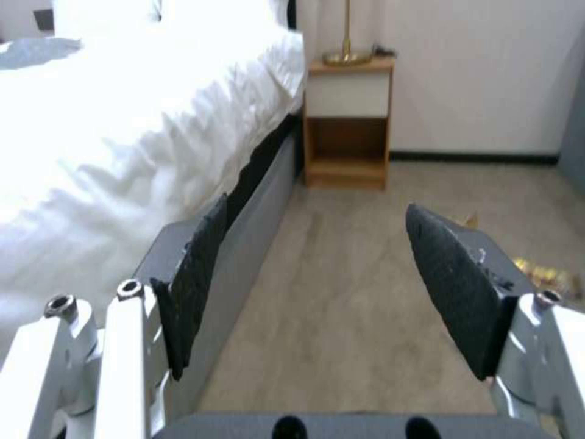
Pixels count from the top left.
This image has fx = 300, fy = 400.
For the spot at (75,271) versus the spot at (336,22), the deeper object is the spot at (336,22).
The estimated depth of the spot at (155,139) from the camera is 0.49 meters.
The camera sees the spot at (313,181) at a depth of 1.51 meters.
The spot at (35,291) sits 0.32 meters from the camera.
Along the camera's viewing axis, the spot at (568,87) is 1.35 meters out.
The range from the camera to the spot at (475,130) is 1.52 meters.
